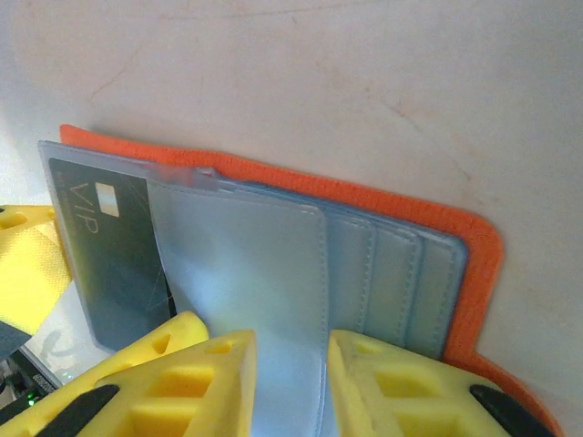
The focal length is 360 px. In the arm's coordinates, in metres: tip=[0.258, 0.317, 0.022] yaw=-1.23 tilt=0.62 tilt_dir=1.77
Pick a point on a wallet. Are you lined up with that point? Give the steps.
Wallet: at (288, 255)
Going straight down, the gripper lands at: (303, 338)
Offset right in the image ~ -0.004 m
Offset up in the image ~ 0.025 m
Image right, in the arm's axes = (cos(yaw), sin(yaw)) = (cos(-1.23), sin(-1.23)) = (0.334, -0.942)
Image up, in the arm's axes = (-sin(yaw), cos(yaw)) = (0.942, 0.334)
Move = offset right * image right + offset up * image up = -0.004 * (0.334, -0.942) + 0.025 * (0.942, 0.334) = (0.022, 0.012) m
Goal = tip + move = (0.258, 0.317) + (0.022, 0.012) = (0.280, 0.329) m
Length of the move = sqrt(0.022**2 + 0.012**2) = 0.025 m
Lined up (within 0.02 m)? 0.025 >= 0.02, so no
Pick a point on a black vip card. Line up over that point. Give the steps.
Black vip card: at (120, 279)
Going straight down, the gripper lands at: (303, 338)
Offset right in the image ~ -0.072 m
Offset up in the image ~ -0.003 m
Image right, in the arm's axes = (cos(yaw), sin(yaw)) = (cos(-1.23), sin(-1.23)) = (0.334, -0.942)
Image up, in the arm's axes = (-sin(yaw), cos(yaw)) = (0.942, 0.334)
Move = offset right * image right + offset up * image up = -0.072 * (0.334, -0.942) + (-0.003) * (0.942, 0.334) = (-0.027, 0.067) m
Goal = tip + move = (0.258, 0.317) + (-0.027, 0.067) = (0.231, 0.384) m
Length of the move = sqrt((-0.027)**2 + 0.067**2) = 0.072 m
Lined up before moving (within 0.02 m)? 0.072 >= 0.02, so no
